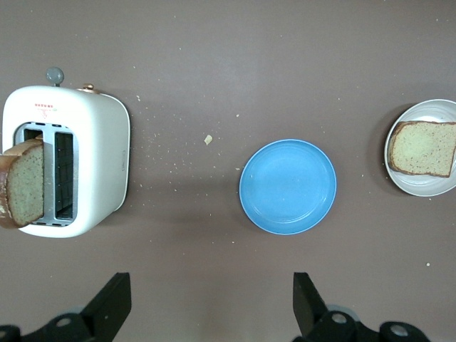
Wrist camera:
### To hold on to the toaster for as long as possible while panning, which way should the camera go, right or left?
left

### Suppose a fan blew on the toaster from the side that faces the centre of the picture. Which way would it get pushed, right or left?
left

